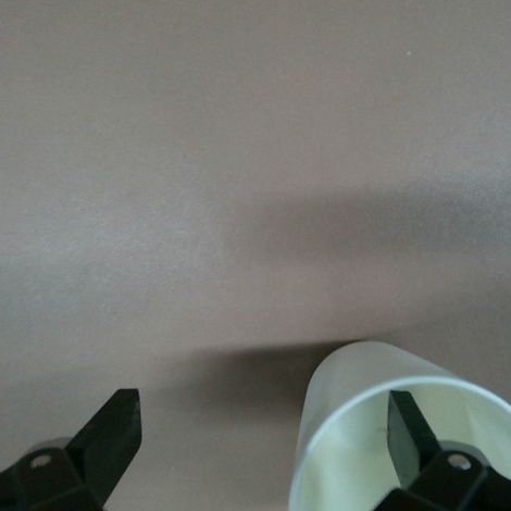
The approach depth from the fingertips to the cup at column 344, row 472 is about 21 mm.
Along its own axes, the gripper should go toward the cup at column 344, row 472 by 34 mm to the right and 38 mm down.
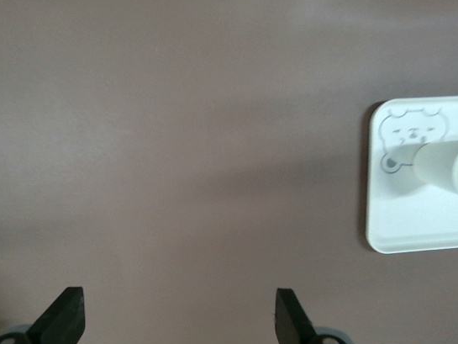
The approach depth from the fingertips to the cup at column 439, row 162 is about 255 mm.
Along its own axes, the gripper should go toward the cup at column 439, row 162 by 315 mm to the right and 66 mm up.
